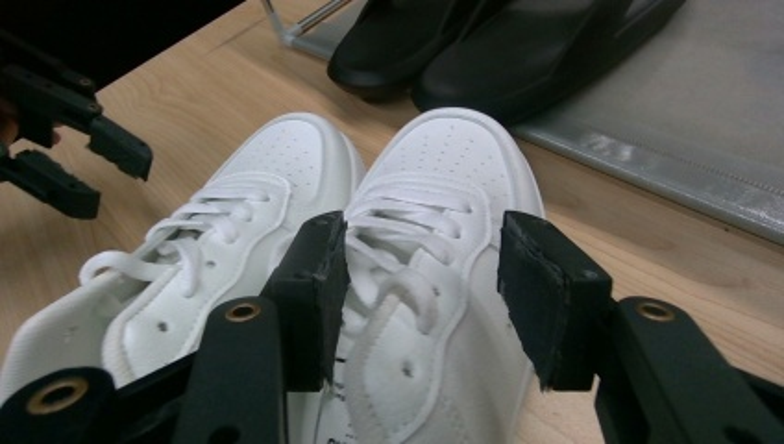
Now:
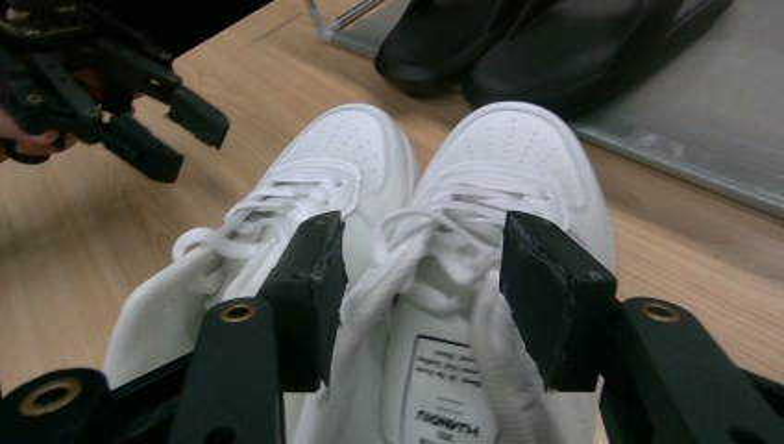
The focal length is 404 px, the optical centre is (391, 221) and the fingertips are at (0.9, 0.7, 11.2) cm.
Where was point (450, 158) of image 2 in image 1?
[383, 169]
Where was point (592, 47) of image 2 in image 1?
[542, 48]
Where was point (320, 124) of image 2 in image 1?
[261, 135]
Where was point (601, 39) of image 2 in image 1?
[551, 40]
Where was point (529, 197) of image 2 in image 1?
[451, 210]
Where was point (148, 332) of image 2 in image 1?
[45, 365]
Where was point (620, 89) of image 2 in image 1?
[570, 91]
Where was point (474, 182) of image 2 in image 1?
[397, 195]
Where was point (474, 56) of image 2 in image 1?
[425, 59]
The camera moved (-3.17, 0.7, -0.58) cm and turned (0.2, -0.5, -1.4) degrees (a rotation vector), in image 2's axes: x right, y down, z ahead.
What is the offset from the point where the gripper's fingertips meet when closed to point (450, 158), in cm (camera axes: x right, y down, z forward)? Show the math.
In image 1: (383, 169)
Lens distortion: small
Corrected for the turn = (383, 169) rotated by (-0.2, 0.5, 1.4) degrees = (388, 170)
Shift in x = 388 - 450 = -62 px
Pixels from centre = 388 - 391 = -3 px
Depth = (focal length * move right - pixels from centre * move ahead) / shift = (404 * (-3.17) - (-3) * (-0.58)) / (-62) = (-1280.68 - 1.74) / (-62) = -1282.42 / (-62) = 20.7 cm
Right of the camera = (x - centre x) * depth / focal length = (450 - 391) * 20.7 / 404 = 3.0 cm
Down from the camera = (y - centre y) * depth / focal length = (158 - 221) * 20.7 / 404 = -3.2 cm
Offset = (right, down, depth) - fingertips = (3.0, -3.2, 20.7) - (0.9, 0.7, 11.2) = (2.1, -3.9, 9.5) cm
If I closed now, would that point be between the fingertips? no
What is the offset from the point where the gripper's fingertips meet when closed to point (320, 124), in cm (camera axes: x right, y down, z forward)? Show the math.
In image 1: (261, 135)
Lens distortion: small
Corrected for the turn = (261, 135) rotated by (-0.2, 0.5, 1.4) degrees = (267, 134)
Shift in x = 267 - 320 = -53 px
Pixels from centre = 267 - 391 = -124 px
Depth = (focal length * move right - pixels from centre * move ahead) / shift = (404 * (-3.17) - (-124) * (-0.58)) / (-53) = (-1280.68 - 71.92) / (-53) = -1352.6 / (-53) = 25.5 cm
Right of the camera = (x - centre x) * depth / focal length = (320 - 391) * 25.5 / 404 = -4.5 cm
Down from the camera = (y - centre y) * depth / focal length = (124 - 221) * 25.5 / 404 = -6.1 cm
Offset = (right, down, depth) - fingertips = (-4.5, -6.1, 25.5) - (0.9, 0.7, 11.2) = (-5.4, -6.8, 14.3) cm
If I closed now, would that point be between the fingertips? no
